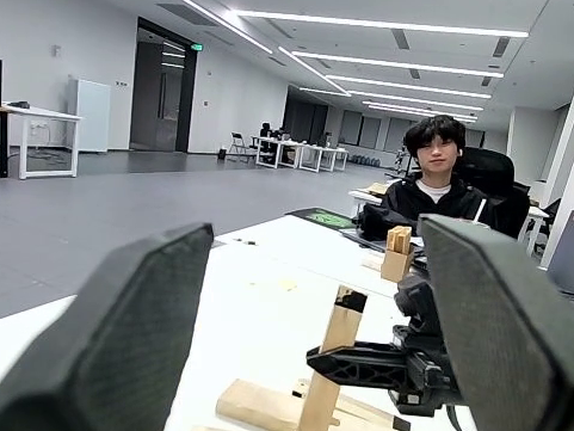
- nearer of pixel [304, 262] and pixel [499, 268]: Pixel [499, 268].
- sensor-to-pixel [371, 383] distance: 283 millimeters.
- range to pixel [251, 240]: 925 millimeters.
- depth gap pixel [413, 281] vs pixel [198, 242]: 205 millimeters.
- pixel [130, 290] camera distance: 64 millimeters.
